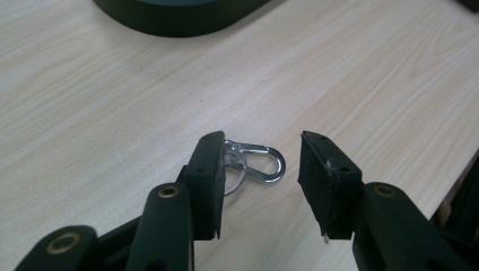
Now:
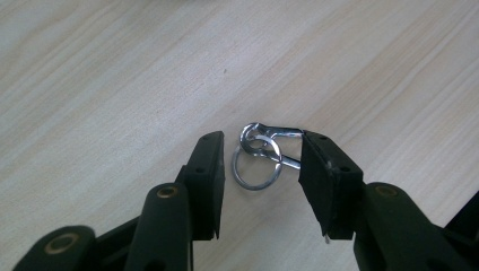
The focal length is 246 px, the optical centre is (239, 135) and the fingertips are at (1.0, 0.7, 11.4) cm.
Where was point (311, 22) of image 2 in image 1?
[273, 66]
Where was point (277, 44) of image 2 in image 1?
[245, 81]
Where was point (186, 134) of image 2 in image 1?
[164, 150]
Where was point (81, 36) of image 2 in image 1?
[85, 72]
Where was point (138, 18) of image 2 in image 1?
[133, 61]
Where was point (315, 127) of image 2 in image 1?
[280, 146]
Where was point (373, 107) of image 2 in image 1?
[330, 131]
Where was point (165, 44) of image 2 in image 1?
[153, 79]
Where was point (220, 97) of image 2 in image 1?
[196, 120]
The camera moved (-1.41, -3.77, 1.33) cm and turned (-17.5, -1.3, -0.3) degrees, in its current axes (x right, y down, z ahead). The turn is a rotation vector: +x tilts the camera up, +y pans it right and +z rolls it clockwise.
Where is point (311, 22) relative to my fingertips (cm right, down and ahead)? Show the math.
Same point in image 1: (273, 66)
Lens distortion: small
Without the rotation = (273, 66) rotated by (17.5, 1.3, 0.3) degrees = (285, -26)
Shift in y = -26 - 22 = -48 px
Pixels from centre = -26 - 135 = -161 px
Depth = (focal length * move down - pixels from centre * move ahead) / shift = (246 * (-3.77) - (-161) * 1.33) / (-48) = (-927.42 - (-214.13)) / (-48) = -713.29 / (-48) = 14.9 cm
Right of the camera = (x - centre x) * depth / focal length = (311 - 239) * 14.9 / 246 = 4.4 cm
Down from the camera = (y - centre y) * depth / focal length = (22 - 135) * 14.9 / 246 = -6.8 cm
Offset = (right, down, depth) - fingertips = (4.4, -6.8, 14.9) - (1.0, 0.7, 11.4) = (3.4, -7.5, 3.5) cm
Between the fingers? no
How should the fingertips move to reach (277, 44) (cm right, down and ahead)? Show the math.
Same point in image 1: (245, 81)
Lens distortion: small
Without the rotation = (245, 81) rotated by (17.5, 1.3, 0.3) degrees = (252, -6)
Shift in y = -6 - 44 = -50 px
Pixels from centre = -6 - 135 = -141 px
Depth = (focal length * move down - pixels from centre * move ahead) / shift = (246 * (-3.77) - (-141) * 1.33) / (-50) = (-927.42 - (-187.53)) / (-50) = -739.89 / (-50) = 14.8 cm
Right of the camera = (x - centre x) * depth / focal length = (277 - 239) * 14.8 / 246 = 2.3 cm
Down from the camera = (y - centre y) * depth / focal length = (44 - 135) * 14.8 / 246 = -5.5 cm
Offset = (right, down, depth) - fingertips = (2.3, -5.5, 14.8) - (1.0, 0.7, 11.4) = (1.3, -6.2, 3.4) cm
Between the fingers? no
